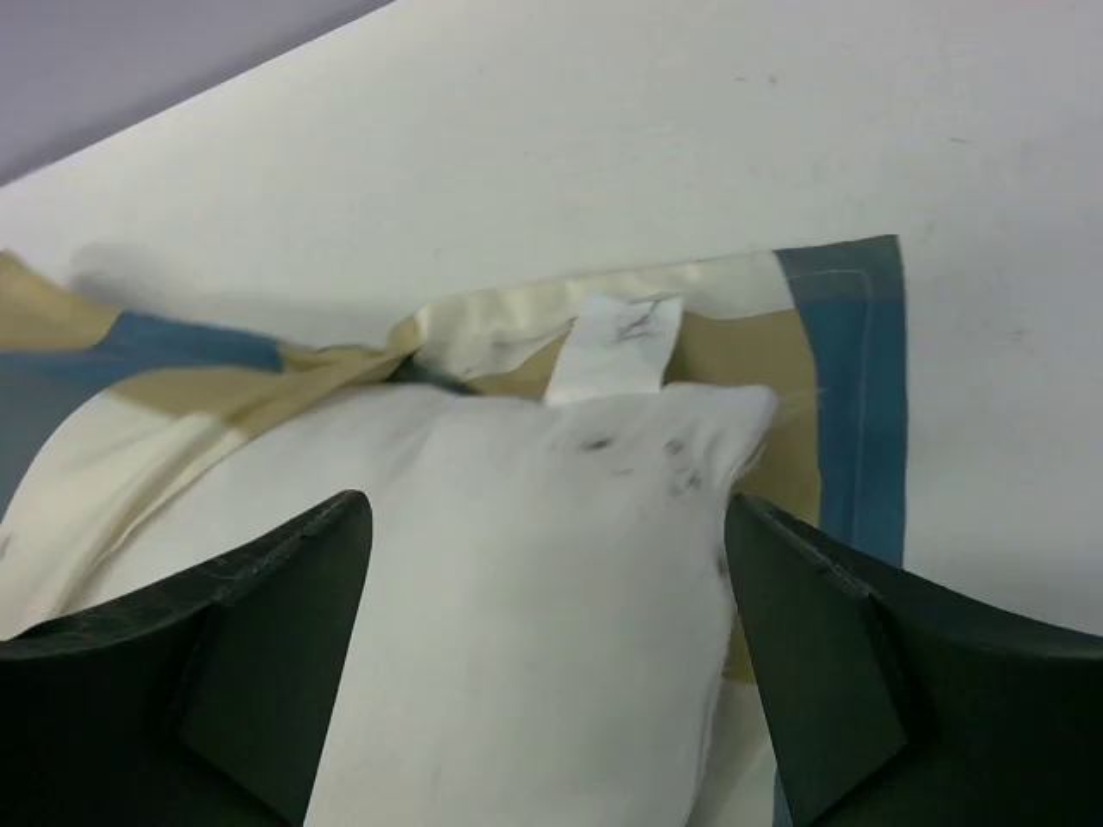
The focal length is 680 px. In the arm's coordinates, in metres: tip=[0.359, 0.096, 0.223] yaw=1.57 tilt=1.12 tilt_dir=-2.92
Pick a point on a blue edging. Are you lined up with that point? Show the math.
Blue edging: at (860, 397)
Where the gripper would land, going straight down: (713, 527)
Offset right in the image ≈ 0.072 m
Offset up in the image ≈ 0.055 m
Image right, in the arm's axes = (cos(yaw), sin(yaw)) = (cos(1.57), sin(1.57)) = (0.001, 1.000)
Image up, in the arm's axes = (-sin(yaw), cos(yaw)) = (-1.000, 0.001)
Move = offset right × image right + offset up × image up = 0.072 × (0.001, 1.000) + 0.055 × (-1.000, 0.001) = (-0.055, 0.072) m
Goal = tip + move = (0.359, 0.096) + (-0.055, 0.072) = (0.304, 0.168) m
Length of the move = √((-0.055)² + 0.072²) = 0.091 m
Lined up (within 0.02 m)? 0.091 ≥ 0.02, so no
